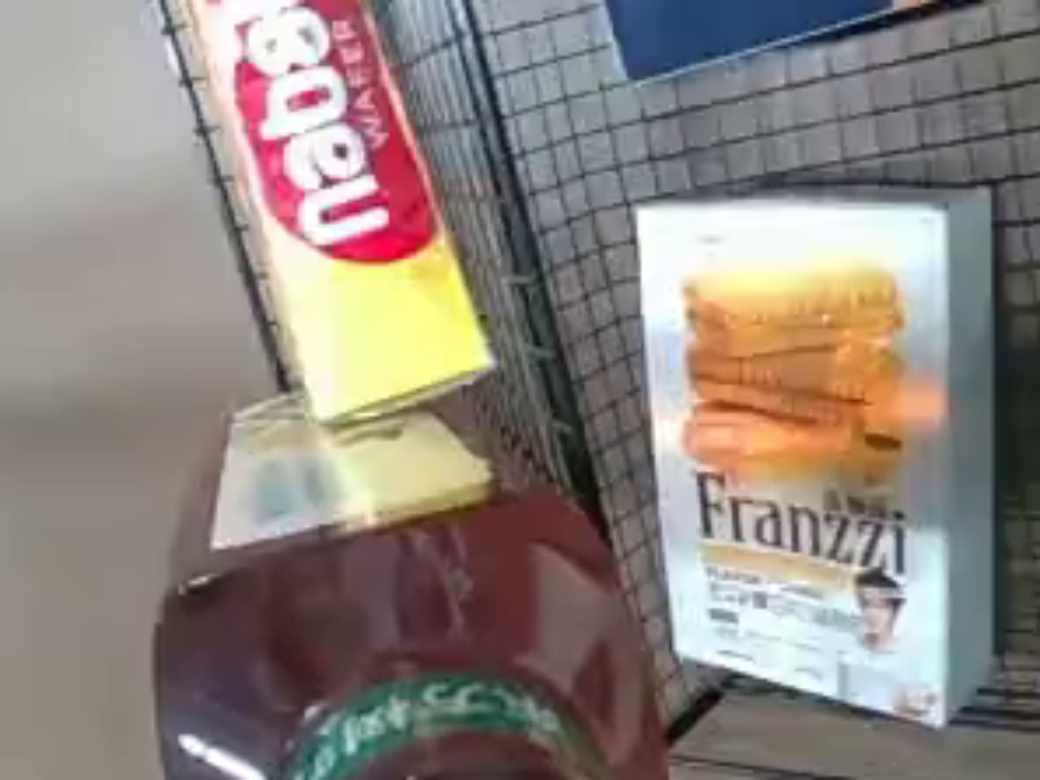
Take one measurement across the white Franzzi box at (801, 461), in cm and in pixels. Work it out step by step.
Real size ~ 10.3 cm
Edges: (655, 465), (991, 456)
Size in the image = sqrt((991 - 655)**2 + (465 - 456)**2) = 336 px
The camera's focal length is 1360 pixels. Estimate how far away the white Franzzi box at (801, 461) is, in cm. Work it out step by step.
Distance from the camera = focal length * real size / size in the image = 1360 * 10.3 / 336 = 41.7 cm
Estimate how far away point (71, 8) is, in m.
0.616
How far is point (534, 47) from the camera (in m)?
0.448
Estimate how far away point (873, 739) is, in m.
0.489
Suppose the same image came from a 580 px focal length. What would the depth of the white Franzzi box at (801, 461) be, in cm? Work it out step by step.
Distance from the camera = focal length * real size / size in the image = 580 * 10.3 / 336 = 17.8 cm
